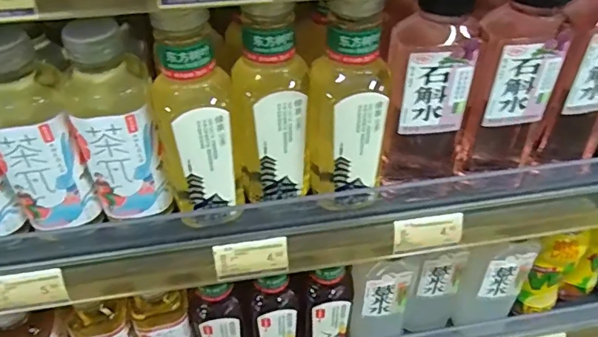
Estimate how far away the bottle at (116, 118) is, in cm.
40.6
